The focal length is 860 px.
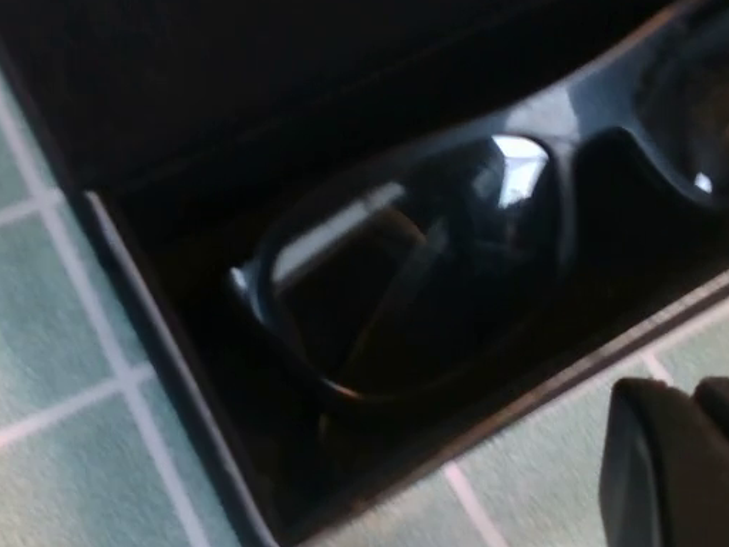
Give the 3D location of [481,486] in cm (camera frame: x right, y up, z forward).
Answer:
(2.4, -4.3, 17.4)

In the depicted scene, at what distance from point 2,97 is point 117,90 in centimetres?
6.5

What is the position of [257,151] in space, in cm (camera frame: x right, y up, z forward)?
(-1.9, 2.2, 15.4)

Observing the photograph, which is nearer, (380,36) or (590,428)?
(380,36)

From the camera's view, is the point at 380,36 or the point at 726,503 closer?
the point at 726,503

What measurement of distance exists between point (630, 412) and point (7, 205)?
0.137m

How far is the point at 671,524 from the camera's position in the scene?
7.8cm

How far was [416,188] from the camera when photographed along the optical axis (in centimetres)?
15.3

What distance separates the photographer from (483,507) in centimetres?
17.3

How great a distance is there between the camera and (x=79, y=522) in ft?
0.540

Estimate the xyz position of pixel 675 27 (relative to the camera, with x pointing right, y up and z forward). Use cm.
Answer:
(6.0, 4.8, 16.8)

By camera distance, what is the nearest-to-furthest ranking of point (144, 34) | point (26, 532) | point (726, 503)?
point (726, 503), point (144, 34), point (26, 532)

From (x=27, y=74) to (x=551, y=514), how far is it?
12.7 cm

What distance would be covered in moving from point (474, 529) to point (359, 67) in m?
0.092

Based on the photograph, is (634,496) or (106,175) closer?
(634,496)

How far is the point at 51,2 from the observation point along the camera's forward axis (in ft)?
0.458

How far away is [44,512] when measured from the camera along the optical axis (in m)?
0.165

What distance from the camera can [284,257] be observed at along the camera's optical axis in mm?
149

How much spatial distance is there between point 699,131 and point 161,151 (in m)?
0.101

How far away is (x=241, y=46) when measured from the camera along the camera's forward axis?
5.77 inches

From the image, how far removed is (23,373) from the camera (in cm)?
17.3

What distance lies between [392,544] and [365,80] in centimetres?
8.9

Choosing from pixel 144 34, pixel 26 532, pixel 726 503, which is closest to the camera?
pixel 726 503
